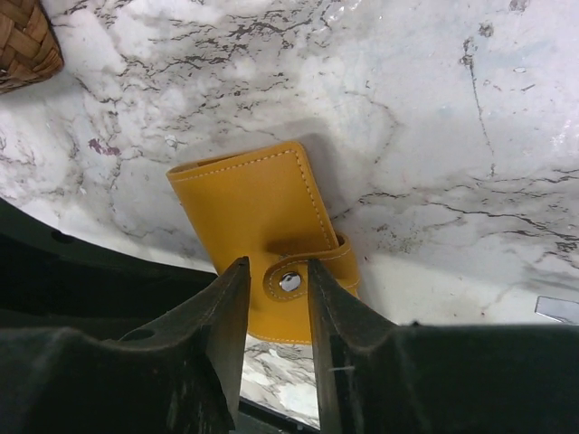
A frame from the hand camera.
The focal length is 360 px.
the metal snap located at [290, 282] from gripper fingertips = 0.6 inches.
